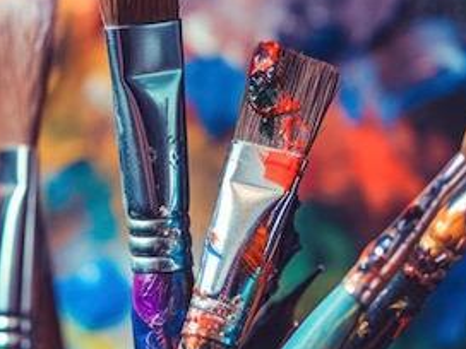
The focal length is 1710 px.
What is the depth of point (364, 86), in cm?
45.1
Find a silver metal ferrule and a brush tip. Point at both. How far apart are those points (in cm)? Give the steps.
Silver metal ferrule: at (151, 142), depth ≈ 30.9 cm
Brush tip: at (285, 98), depth ≈ 29.7 cm
Difference in the image plane ≈ 2.5 cm
Depth difference = 30.9 - 29.7 = 1.2 cm
Distance = sqrt(difference in the image plane^2 + depth difference^2) = sqrt(2.5^2 + 1.2^2) = 2.8 cm
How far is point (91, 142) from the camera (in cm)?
46.1
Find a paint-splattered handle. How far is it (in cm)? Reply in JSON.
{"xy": [156, 336], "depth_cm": 30.7}
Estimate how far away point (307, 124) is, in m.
0.299
